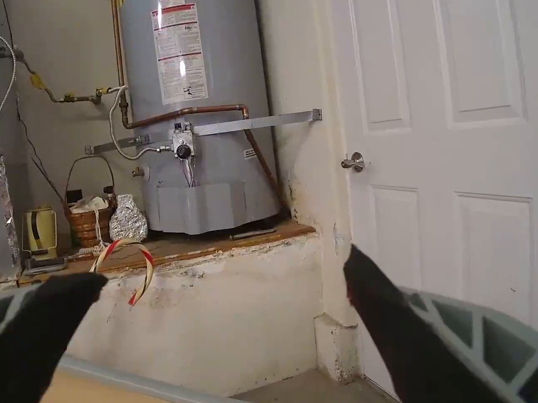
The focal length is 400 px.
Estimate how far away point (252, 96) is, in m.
1.72
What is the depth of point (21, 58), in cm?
137.6
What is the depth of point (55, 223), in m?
1.55
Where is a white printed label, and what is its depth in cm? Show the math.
Pixel: (176, 27)
Edge pixels: (173, 6), (185, 101)
Apparent size = sqrt((185 - 173)^2 + (101 - 6)^2) = 96 px
Physical size ≈ 38.3 cm
Depth = focal length * physical size / apparent size = 400 * 38.3 / 96 = 159.6 cm
